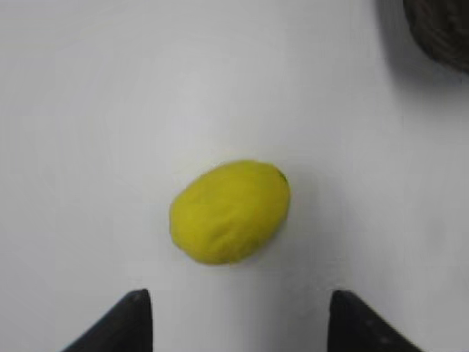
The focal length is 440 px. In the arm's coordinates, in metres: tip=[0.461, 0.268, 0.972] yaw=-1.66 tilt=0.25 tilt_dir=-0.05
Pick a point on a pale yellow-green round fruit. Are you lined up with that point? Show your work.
Pale yellow-green round fruit: pixel (229, 211)
Where the gripper would land: (239, 227)
Gap right in the picture ≈ -0.006 m
Gap up in the picture ≈ 0.011 m
Picture right, in the arm's axes = (cos(yaw), sin(yaw)) = (cos(-1.66), sin(-1.66)) = (-0.089, -0.996)
Picture up, in the arm's axes = (-sin(yaw), cos(yaw)) = (0.996, -0.089)
Move = gap right × picture right + gap up × picture up = -0.006 × (-0.089, -0.996) + 0.011 × (0.996, -0.089) = (0.011, 0.005) m
Target = tip + move = (0.461, 0.268) + (0.011, 0.005) = (0.472, 0.273) m
Length of the move = √(0.011² + 0.005²) = 0.012 m
Lined up (within 0.02 m)? 0.012 < 0.02, so yes
